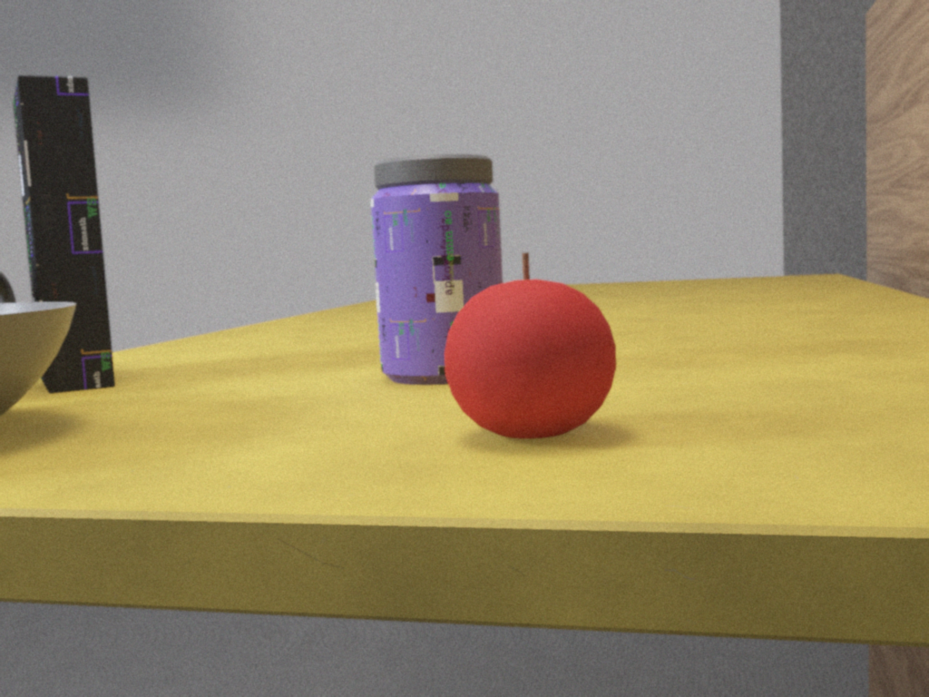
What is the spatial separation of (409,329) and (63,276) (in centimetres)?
20.9

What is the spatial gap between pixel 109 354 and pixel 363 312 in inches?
23.22

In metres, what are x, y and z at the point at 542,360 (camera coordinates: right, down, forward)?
(0.027, 0.004, 0.326)

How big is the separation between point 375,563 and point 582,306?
0.126 meters

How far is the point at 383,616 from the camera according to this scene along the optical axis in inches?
10.40

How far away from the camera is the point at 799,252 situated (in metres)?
5.083

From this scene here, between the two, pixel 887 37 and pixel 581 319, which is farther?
pixel 887 37

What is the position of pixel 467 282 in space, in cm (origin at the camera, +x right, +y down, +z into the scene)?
(0.2, -3.5, 50.1)

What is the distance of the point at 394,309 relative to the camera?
0.508m

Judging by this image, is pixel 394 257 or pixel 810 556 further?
pixel 394 257

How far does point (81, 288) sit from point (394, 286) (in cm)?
19.0

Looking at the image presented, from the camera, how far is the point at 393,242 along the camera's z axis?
1.650ft

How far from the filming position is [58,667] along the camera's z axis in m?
2.189

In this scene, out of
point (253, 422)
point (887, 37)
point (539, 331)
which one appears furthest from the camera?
point (887, 37)

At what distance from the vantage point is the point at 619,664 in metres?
2.060

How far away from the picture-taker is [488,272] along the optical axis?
1.671 ft

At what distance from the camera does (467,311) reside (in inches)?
13.59
